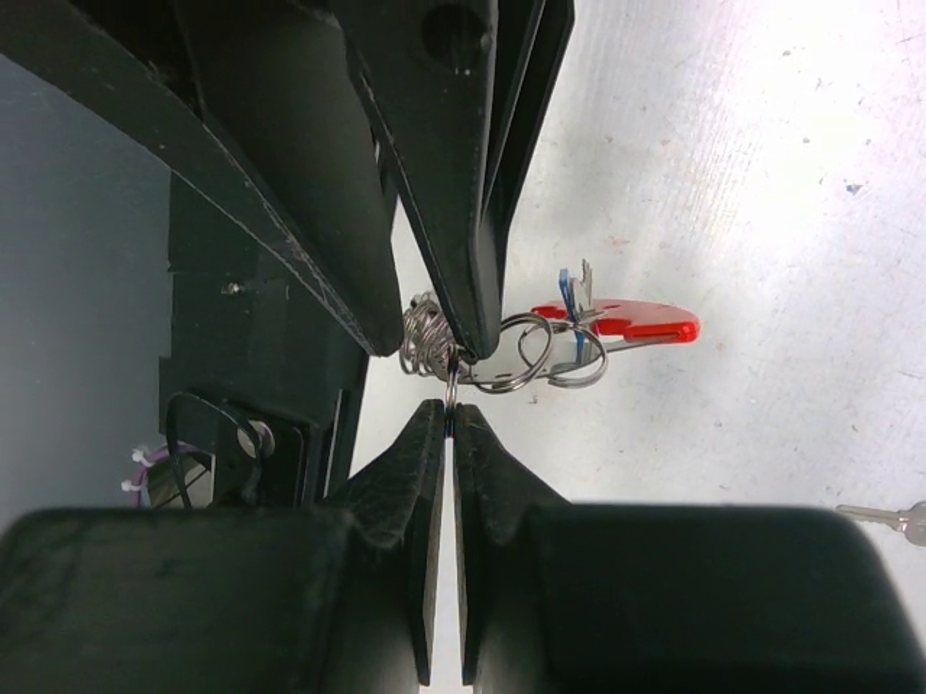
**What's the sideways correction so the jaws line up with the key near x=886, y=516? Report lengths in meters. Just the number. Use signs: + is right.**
+0.227

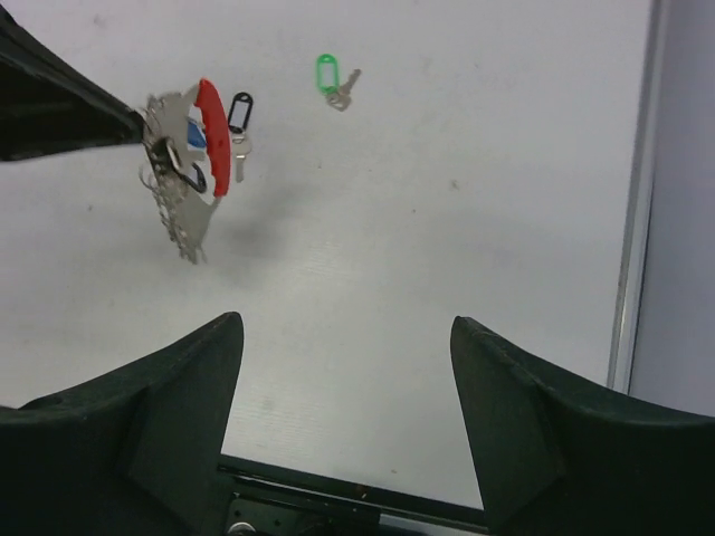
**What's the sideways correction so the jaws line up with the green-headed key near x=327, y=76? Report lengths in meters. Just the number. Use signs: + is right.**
-0.027

